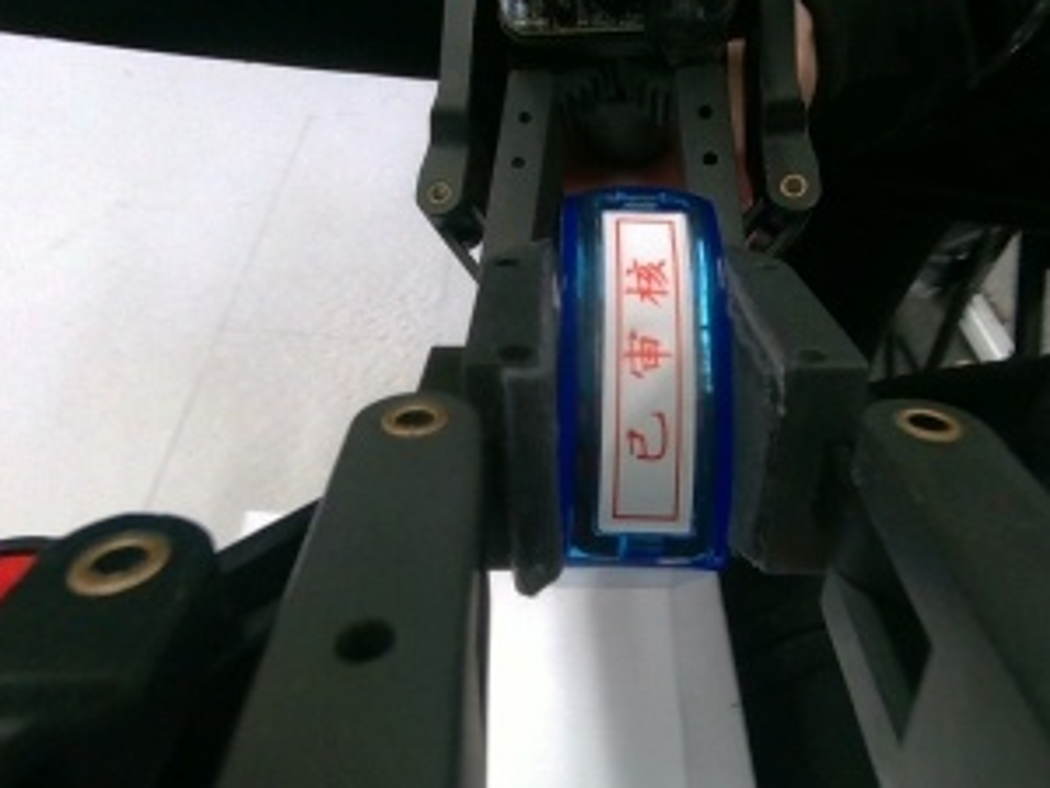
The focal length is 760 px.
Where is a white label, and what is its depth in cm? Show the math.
Location: (645, 467)
Endpoints: (646, 530), (650, 215)
Size in pixels = √((650 − 646)² + (530 − 215)²) = 315 px
Physical size ≈ 4.7 cm
Distance = focal length × physical size / size in pixels = 760 × 4.7 / 315 = 11.3 cm
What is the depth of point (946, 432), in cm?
7.9
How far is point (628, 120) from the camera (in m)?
0.188
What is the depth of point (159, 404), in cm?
29.2
